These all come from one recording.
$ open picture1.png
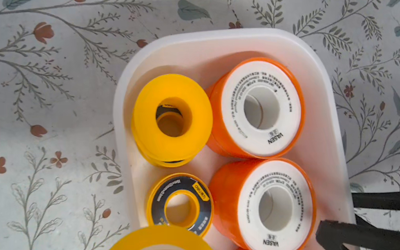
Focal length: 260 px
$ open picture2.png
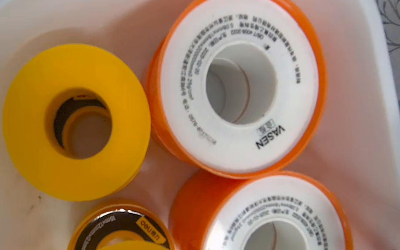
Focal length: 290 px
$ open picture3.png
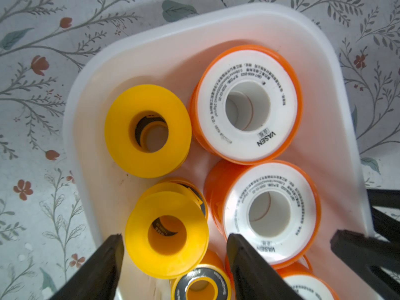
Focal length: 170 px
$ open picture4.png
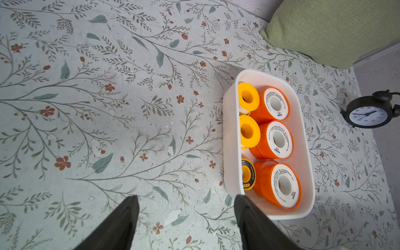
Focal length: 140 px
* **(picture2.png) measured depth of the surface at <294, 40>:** 131 millimeters
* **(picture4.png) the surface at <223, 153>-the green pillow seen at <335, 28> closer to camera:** the surface at <223, 153>
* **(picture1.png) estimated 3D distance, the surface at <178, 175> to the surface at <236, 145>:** 47 millimeters
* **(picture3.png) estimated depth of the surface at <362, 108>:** 186 millimeters
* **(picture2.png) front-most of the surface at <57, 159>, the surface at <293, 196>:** the surface at <57, 159>
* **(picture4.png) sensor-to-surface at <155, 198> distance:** 222 millimeters
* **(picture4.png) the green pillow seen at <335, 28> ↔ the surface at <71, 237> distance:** 649 millimeters
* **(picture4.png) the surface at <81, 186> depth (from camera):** 197 millimeters
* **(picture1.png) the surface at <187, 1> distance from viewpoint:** 252 millimeters
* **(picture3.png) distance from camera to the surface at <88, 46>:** 136 millimeters
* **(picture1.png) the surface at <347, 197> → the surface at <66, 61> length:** 240 millimeters
